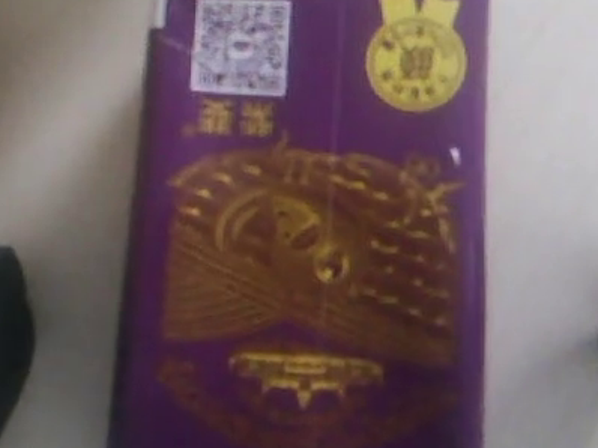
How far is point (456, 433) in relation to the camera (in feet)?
0.316

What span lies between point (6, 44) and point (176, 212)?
6.4cm

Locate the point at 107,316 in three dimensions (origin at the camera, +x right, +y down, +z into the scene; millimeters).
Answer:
(-33, 16, 130)

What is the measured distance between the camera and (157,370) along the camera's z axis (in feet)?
0.321

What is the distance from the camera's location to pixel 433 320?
96mm

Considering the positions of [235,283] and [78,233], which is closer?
[235,283]

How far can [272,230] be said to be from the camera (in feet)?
0.319

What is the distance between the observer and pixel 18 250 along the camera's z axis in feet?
0.434

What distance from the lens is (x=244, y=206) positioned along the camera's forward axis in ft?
0.320

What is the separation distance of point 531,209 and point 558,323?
20 mm

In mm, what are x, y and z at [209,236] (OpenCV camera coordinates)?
(-12, 2, 98)

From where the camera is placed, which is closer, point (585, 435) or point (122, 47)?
point (585, 435)

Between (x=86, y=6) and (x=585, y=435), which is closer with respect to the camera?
(x=585, y=435)

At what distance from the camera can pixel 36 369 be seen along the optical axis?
0.348 ft

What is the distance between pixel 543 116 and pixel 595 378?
0.158ft

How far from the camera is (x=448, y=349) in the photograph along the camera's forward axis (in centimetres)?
9.6

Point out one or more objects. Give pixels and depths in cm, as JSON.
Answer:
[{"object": "purple carton", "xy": [314, 236], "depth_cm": 9.7}]

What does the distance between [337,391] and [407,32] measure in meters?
0.048
